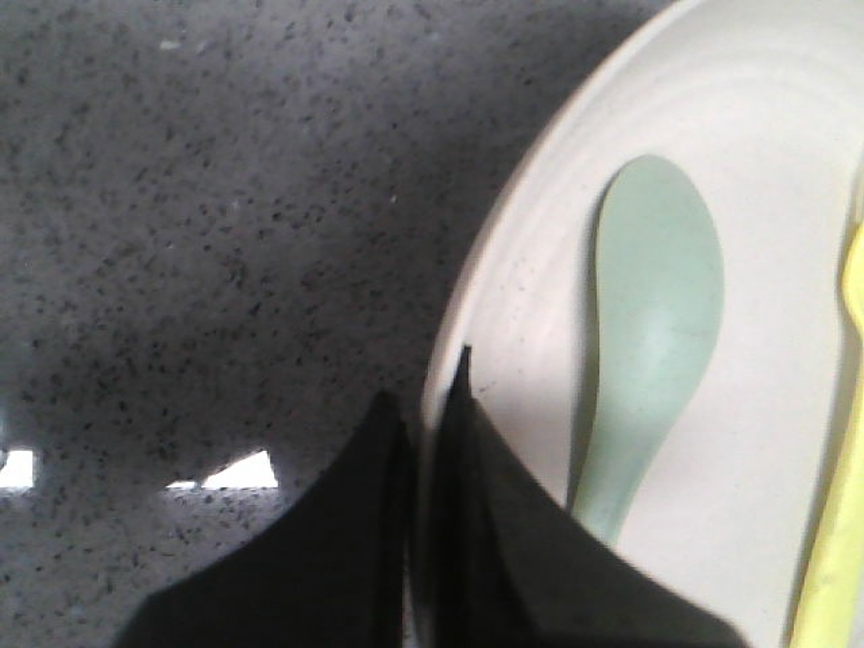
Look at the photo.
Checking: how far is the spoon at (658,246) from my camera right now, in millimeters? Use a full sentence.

From the lens, the spoon at (658,246) is about 172mm away.

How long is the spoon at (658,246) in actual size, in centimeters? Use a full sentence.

Physically, the spoon at (658,246) is about 8.5cm in length.

